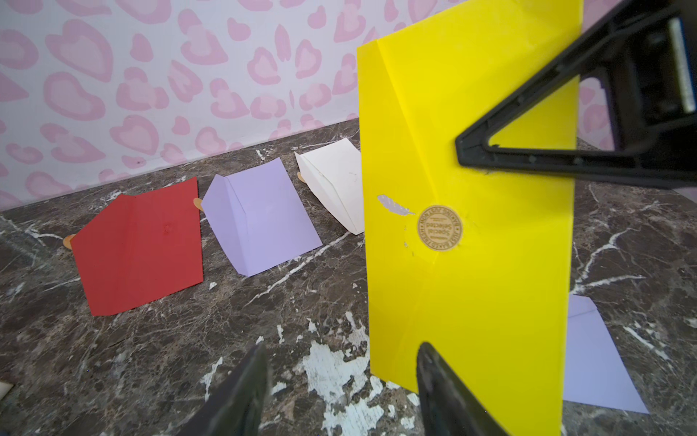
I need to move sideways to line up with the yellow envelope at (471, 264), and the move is 73 millimeters right.
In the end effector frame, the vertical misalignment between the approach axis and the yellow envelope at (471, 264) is 4 millimeters up.
